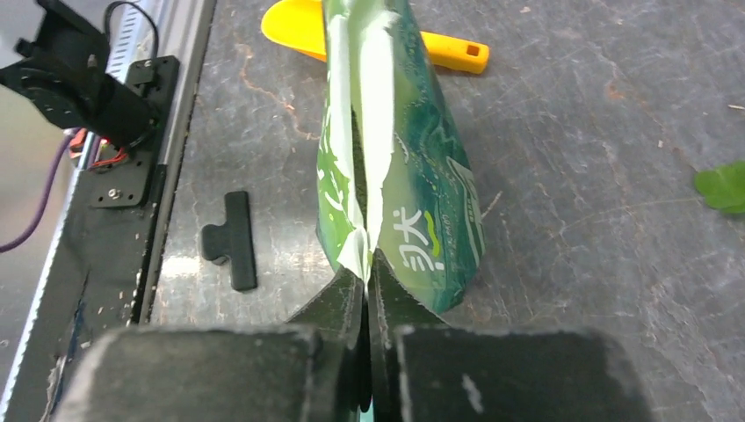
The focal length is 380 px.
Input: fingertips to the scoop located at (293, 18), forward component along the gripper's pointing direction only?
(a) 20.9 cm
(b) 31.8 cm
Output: b
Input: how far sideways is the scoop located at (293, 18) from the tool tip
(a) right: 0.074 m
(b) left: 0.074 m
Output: b
